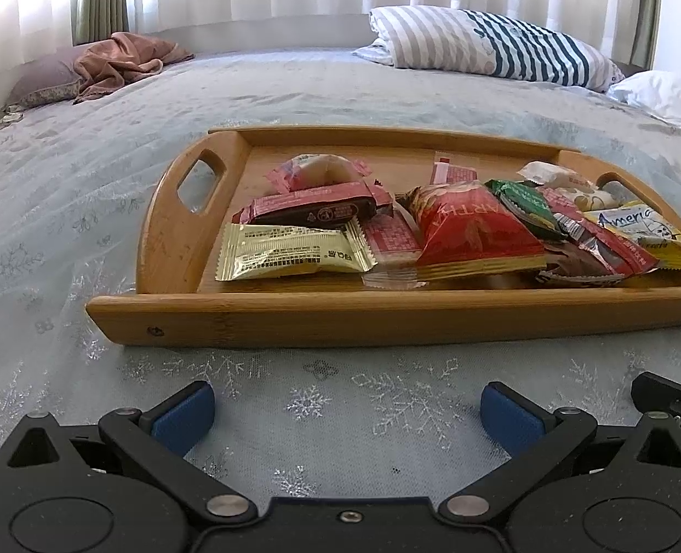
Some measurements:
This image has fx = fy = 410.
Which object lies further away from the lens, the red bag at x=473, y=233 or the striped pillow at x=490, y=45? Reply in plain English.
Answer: I think the striped pillow.
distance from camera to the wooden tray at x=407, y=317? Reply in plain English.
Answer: I'd estimate 15.9cm.
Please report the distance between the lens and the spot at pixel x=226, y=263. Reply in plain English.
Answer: Estimated at 19.5cm.
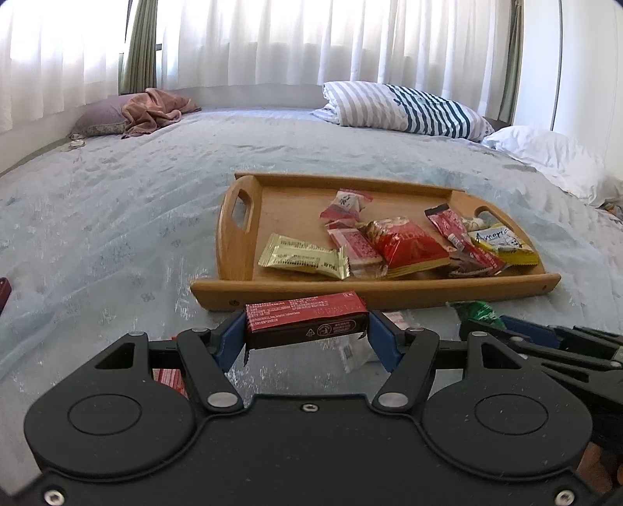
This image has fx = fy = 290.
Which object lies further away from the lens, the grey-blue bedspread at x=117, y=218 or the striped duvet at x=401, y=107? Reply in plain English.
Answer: I think the striped duvet.
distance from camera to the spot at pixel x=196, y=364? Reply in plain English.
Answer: I'd estimate 7.5cm.
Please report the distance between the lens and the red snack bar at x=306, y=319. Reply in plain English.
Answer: Estimated at 13.3cm.
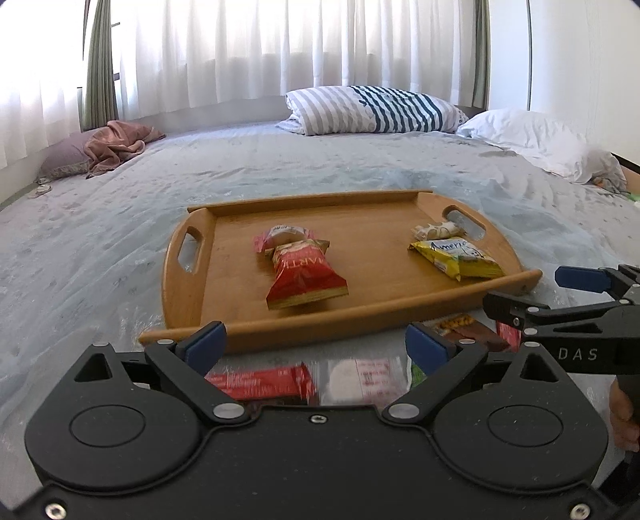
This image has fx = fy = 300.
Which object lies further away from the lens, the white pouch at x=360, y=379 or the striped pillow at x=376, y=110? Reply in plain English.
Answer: I think the striped pillow.
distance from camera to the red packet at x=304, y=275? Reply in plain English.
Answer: I'd estimate 23.1cm.
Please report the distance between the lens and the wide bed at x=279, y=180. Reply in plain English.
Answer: Estimated at 55.0cm.
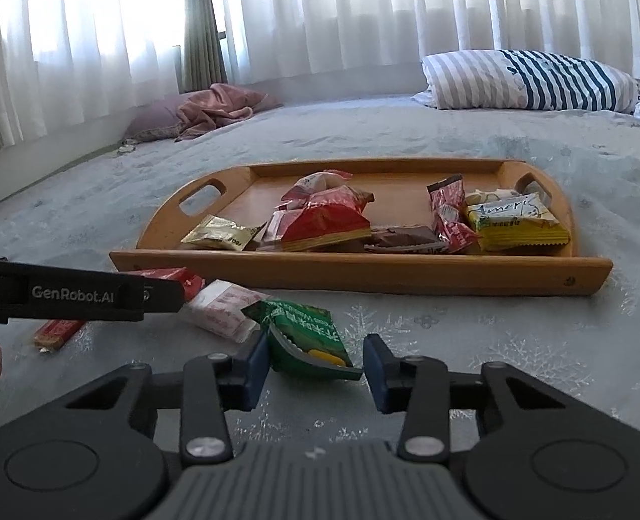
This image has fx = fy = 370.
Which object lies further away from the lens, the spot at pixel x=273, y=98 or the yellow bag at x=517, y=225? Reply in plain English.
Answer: I think the spot at pixel x=273, y=98.
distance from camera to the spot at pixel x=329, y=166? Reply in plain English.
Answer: I'd estimate 45.0cm.
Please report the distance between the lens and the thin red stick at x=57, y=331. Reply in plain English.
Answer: Estimated at 21.2cm.
